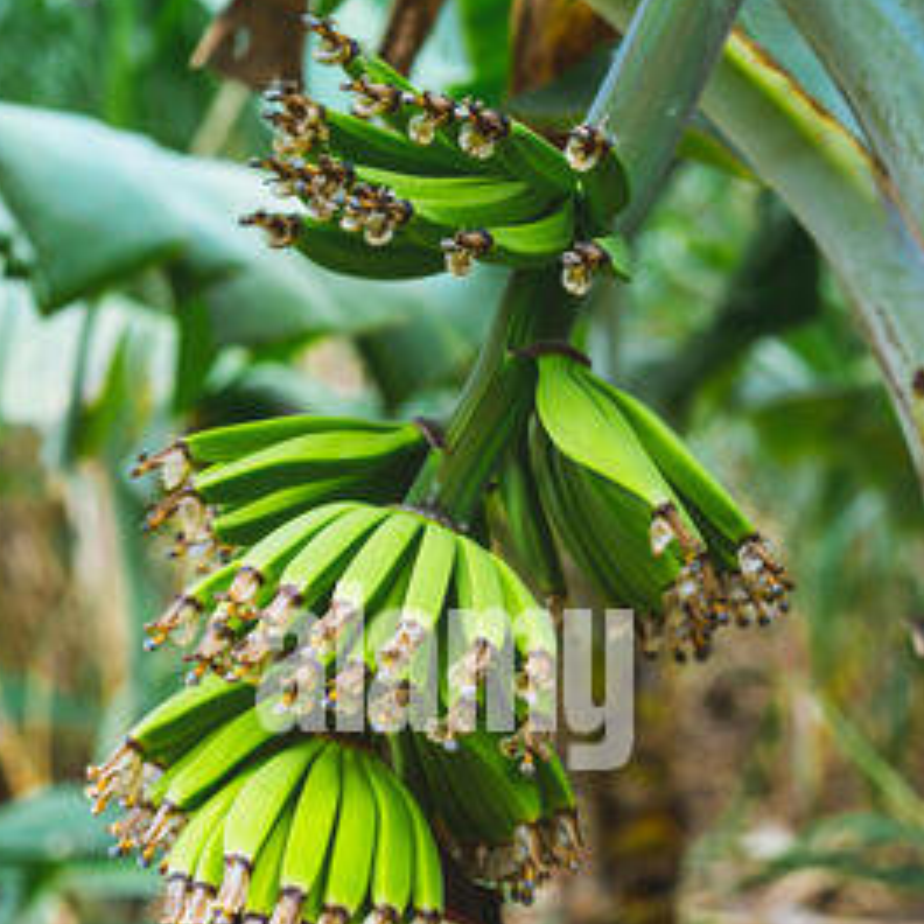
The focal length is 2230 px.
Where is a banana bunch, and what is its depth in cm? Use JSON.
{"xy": [327, 838], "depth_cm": 117.2}
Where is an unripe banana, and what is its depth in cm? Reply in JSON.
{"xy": [309, 463], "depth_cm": 127.2}
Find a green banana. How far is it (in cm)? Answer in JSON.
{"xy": [306, 859], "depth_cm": 115.7}
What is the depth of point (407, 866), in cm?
118.3
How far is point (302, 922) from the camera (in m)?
1.16
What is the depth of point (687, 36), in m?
1.24
